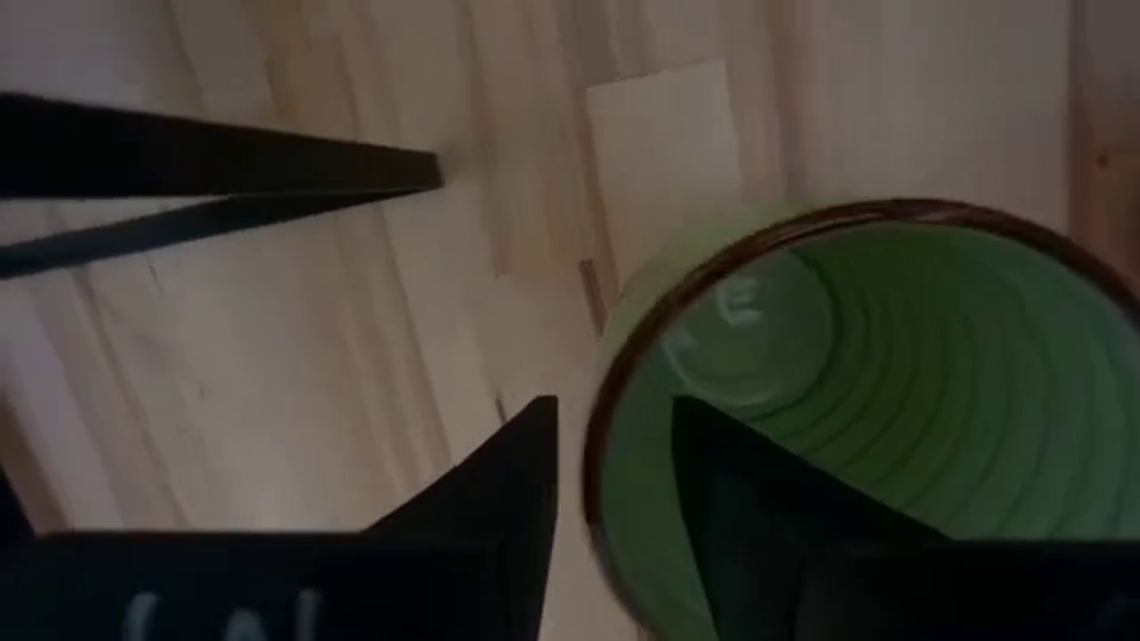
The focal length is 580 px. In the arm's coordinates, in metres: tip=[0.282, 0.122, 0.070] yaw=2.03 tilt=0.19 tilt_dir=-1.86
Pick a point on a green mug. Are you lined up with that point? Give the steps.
Green mug: at (855, 410)
Spot straight below the gripper: (641, 328)
Error right in the picture ≈ 0.053 m
Error up in the picture ≈ -0.007 m
Picture right, in the arm's axes = (cos(yaw), sin(yaw)) = (cos(2.03), sin(2.03)) = (-0.443, 0.896)
Picture up, in the arm's axes = (-sin(yaw), cos(yaw)) = (-0.896, -0.443)
Move = error right * picture right + error up * picture up = 0.053 * (-0.443, 0.896) + (-0.007) * (-0.896, -0.443) = (-0.017, 0.051) m
New position = tip + move = (0.282, 0.122) + (-0.017, 0.051) = (0.265, 0.173) m
Distance to move = sqrt((-0.017)^2 + 0.051^2) = 0.054 m
Lined up (within 0.02 m)? 0.054 >= 0.02, so no
